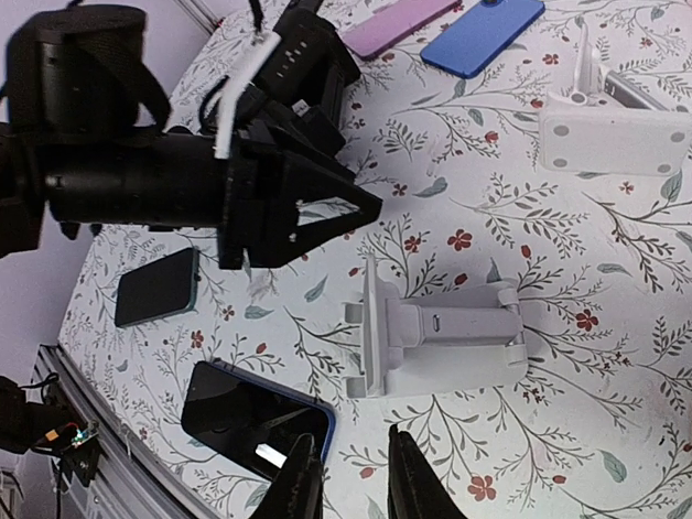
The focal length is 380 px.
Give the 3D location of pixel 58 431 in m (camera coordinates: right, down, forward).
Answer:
(-0.368, 0.221, 0.349)

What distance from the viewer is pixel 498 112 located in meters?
0.281

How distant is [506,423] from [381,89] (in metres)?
0.315

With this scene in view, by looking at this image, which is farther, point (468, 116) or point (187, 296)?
point (187, 296)

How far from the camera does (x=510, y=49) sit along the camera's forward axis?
11.75 inches

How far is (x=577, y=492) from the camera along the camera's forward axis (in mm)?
164

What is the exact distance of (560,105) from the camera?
189 millimetres

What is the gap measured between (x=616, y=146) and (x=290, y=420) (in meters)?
0.295

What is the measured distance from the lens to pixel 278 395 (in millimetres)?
268

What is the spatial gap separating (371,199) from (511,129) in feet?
0.460

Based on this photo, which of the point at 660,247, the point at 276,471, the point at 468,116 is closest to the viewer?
the point at 660,247

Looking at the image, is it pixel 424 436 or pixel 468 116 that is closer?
pixel 424 436

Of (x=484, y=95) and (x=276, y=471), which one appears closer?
(x=276, y=471)

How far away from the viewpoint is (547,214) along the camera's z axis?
23.5 centimetres

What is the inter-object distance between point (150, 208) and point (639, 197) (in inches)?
12.38

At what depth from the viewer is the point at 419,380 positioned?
22.3cm

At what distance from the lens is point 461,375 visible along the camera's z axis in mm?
212

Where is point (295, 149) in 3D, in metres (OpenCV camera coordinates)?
(-0.034, -0.074, 0.245)

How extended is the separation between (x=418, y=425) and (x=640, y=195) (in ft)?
0.730

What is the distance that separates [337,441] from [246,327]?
0.421 feet

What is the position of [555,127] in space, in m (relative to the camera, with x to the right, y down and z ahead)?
(0.130, -0.082, 0.198)

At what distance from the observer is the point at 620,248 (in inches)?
7.99

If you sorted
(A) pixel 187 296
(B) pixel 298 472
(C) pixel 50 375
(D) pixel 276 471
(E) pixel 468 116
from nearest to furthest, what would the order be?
(B) pixel 298 472 → (D) pixel 276 471 → (E) pixel 468 116 → (A) pixel 187 296 → (C) pixel 50 375
